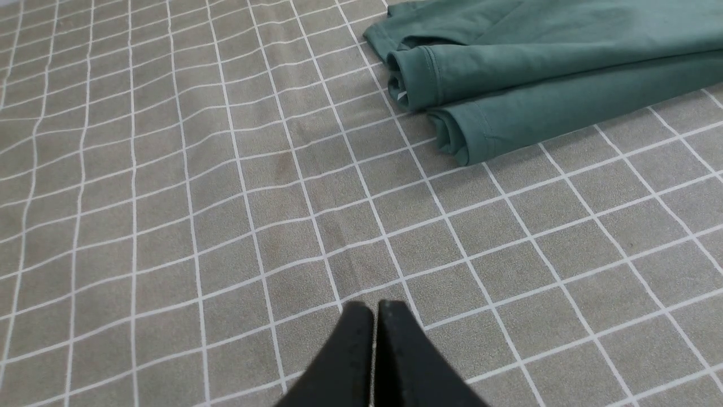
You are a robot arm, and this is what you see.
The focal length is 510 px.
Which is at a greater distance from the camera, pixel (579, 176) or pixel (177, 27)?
I think pixel (177, 27).
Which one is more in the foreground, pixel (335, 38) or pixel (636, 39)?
Pixel (636, 39) is nearer the lens.
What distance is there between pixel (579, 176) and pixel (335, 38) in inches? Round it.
Around 11 inches, point to point.
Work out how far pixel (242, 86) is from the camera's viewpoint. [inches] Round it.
The depth is 20 inches.
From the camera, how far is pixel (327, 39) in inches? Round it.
Estimated at 21 inches.
